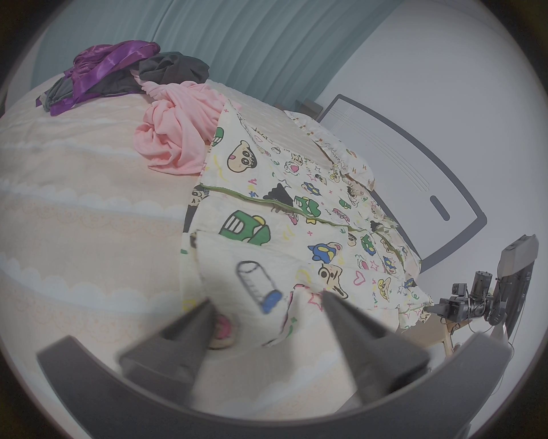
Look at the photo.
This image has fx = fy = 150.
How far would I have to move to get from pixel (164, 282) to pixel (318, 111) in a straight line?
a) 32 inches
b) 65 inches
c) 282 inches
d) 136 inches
b
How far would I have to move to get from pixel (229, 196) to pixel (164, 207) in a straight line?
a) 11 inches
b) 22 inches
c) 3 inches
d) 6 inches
c
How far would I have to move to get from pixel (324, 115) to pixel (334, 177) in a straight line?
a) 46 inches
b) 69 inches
a
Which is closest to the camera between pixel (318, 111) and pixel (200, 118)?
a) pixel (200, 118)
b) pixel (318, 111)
a
